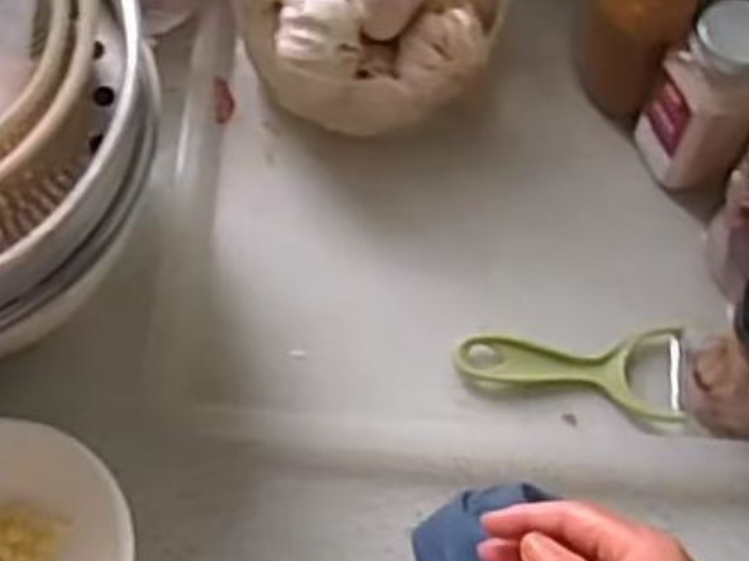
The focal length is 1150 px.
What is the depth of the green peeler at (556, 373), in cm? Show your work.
Endpoints: (454, 369), (685, 369)
Actual size ~ 13.0 cm
Size in pixels = 685 - 454 = 231 px
Distance = focal length * actual size / size in pixels = 1150 * 13.0 / 231 = 64.7 cm
